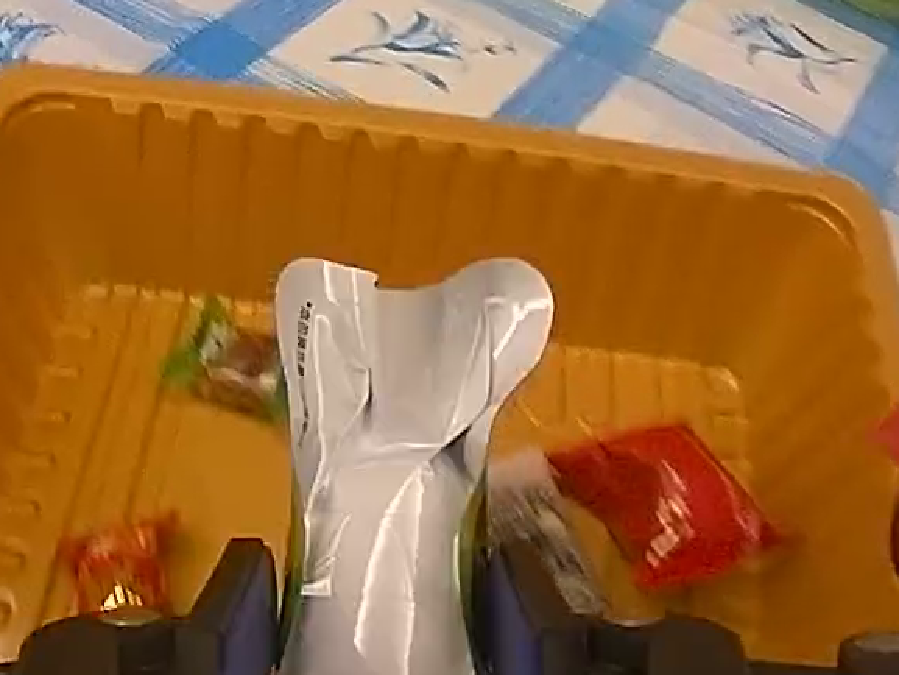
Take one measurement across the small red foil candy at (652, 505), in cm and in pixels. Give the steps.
Real span ≈ 3.6 cm
Edges: (614, 536), (716, 455)
Span in pixels = √((716 − 614)² + (536 − 455)²) = 130 px
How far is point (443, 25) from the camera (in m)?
0.479
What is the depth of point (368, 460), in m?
0.157
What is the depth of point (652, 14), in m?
0.495
